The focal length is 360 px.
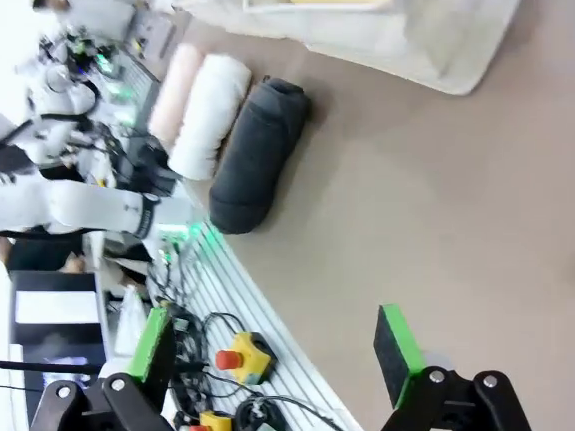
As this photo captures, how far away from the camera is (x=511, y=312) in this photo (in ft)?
0.770

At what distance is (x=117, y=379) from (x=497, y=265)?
0.878 feet

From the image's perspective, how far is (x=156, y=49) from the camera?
5.470ft

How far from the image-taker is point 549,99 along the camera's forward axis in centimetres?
22.9

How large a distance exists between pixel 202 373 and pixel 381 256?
0.666 metres

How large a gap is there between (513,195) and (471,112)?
0.085 metres

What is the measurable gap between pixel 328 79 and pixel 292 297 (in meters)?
0.274

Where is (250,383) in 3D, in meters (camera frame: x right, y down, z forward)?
(-0.069, 0.316, 0.633)

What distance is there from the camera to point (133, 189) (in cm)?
197.3

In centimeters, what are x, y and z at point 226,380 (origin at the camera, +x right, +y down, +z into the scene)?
(-13.0, 35.4, 72.0)

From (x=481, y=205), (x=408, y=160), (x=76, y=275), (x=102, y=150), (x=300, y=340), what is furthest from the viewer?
(x=102, y=150)

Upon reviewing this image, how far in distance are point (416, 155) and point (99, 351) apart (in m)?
1.137

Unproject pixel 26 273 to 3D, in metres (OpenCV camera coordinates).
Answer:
(-0.953, 0.206, 1.077)

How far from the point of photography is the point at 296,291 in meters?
0.425

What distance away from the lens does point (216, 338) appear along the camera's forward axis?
0.808 m

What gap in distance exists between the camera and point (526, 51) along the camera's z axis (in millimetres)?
245

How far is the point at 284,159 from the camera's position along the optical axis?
466mm

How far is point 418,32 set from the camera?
0.761 feet

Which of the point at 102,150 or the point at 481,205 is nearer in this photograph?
the point at 481,205

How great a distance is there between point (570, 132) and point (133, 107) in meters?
2.074

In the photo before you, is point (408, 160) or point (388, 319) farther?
point (408, 160)

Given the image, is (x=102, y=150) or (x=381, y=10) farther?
(x=102, y=150)

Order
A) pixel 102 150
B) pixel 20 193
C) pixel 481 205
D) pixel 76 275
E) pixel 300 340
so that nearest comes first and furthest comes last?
1. pixel 481 205
2. pixel 300 340
3. pixel 20 193
4. pixel 76 275
5. pixel 102 150
